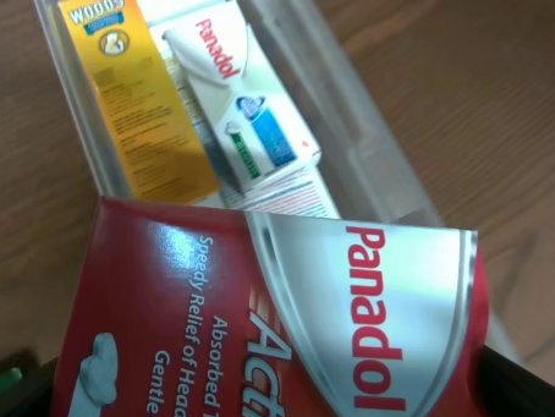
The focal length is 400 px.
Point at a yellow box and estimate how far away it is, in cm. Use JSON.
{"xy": [163, 159], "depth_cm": 19.2}
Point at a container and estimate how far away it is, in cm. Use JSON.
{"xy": [373, 182], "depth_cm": 28.4}
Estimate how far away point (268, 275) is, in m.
0.081
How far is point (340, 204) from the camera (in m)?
0.279
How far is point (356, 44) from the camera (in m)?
0.315
